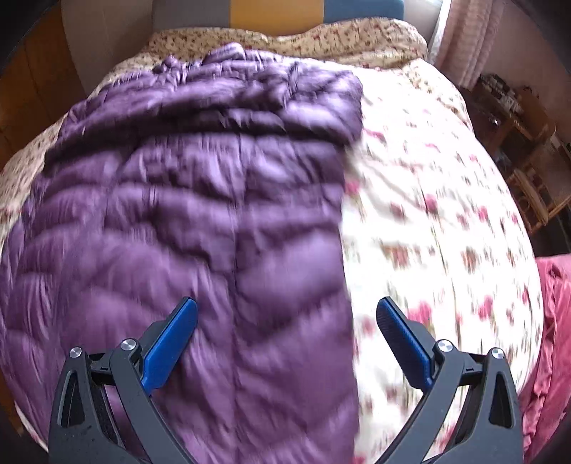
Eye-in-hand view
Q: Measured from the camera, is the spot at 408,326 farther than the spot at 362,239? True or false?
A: False
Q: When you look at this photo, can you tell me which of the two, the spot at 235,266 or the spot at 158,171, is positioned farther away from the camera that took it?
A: The spot at 158,171
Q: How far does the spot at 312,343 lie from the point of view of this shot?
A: 0.092 m
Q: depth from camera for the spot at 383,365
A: 0.108 m
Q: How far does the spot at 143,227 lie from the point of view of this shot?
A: 0.126 m
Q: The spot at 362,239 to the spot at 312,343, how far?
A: 0.086 m
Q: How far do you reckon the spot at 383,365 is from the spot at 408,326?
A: 0.050 m
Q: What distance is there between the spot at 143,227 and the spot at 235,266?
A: 0.073 m
